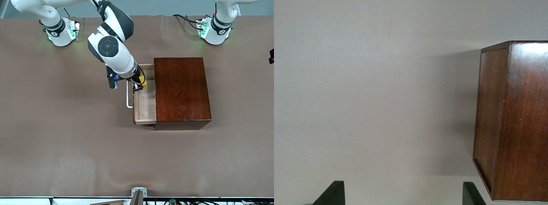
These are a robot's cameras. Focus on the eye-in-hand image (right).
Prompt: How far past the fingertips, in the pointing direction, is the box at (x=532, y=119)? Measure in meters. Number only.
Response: 0.244

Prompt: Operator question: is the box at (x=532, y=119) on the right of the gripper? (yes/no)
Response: Yes

